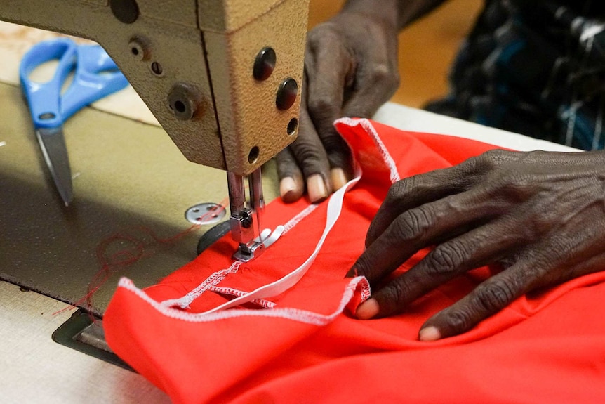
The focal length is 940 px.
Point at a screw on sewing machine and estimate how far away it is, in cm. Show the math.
Location: (182, 101)
Edges: (179, 83), (187, 119)
Size in the image = sqrt((187 - 179)^2 + (119 - 83)^2) = 37 px
Physical size ≈ 2.4 cm
Depth = focal length * physical size / size in the image = 940 * 2.4 / 37 = 61.0 cm
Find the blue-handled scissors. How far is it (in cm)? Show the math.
Location: (65, 104)
Edges: (65, 205), (75, 43)
Size in the image = sqrt((75 - 65)^2 + (205 - 43)^2) = 162 px
Physical size ≈ 15.4 cm
Depth = focal length * physical size / size in the image = 940 * 15.4 / 162 = 89.4 cm
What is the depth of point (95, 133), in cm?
85.2
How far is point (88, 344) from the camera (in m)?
0.630
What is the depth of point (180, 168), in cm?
80.1
